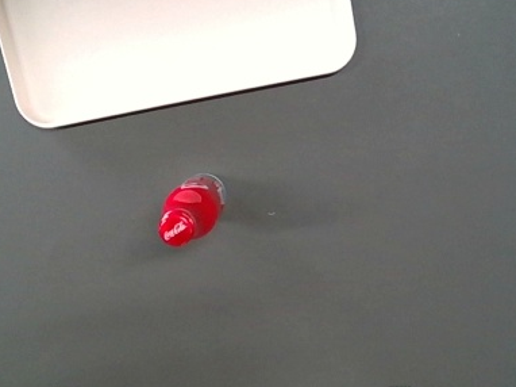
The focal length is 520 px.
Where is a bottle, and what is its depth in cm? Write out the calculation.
Position in the image: (193, 207)
Opposite edges: (172, 191), (210, 229)
Span in the image = √((210 − 172)² + (229 − 191)²) = 54 px
Physical span ≈ 5.0 cm
Depth = focal length × physical span ÷ span in the image = 520 × 5.0 ÷ 54 = 48.1 cm
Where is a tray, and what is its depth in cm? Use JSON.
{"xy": [134, 2], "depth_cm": 55.9}
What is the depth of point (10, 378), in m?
0.644
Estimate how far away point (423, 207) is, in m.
0.600
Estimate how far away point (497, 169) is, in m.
0.592
